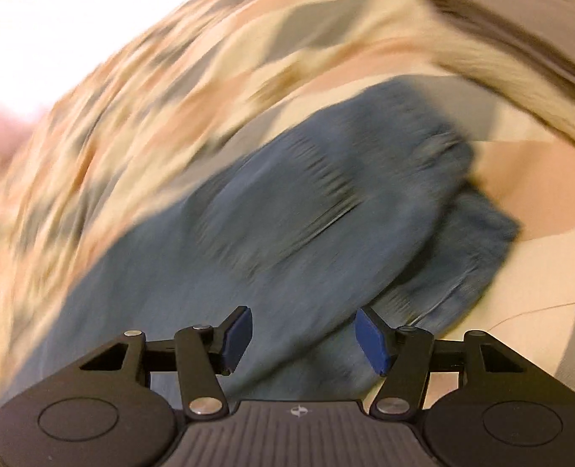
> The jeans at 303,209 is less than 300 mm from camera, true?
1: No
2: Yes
2
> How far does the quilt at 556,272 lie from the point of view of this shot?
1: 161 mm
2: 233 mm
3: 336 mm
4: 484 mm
1
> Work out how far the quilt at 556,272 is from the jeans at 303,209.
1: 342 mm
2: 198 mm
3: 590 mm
2
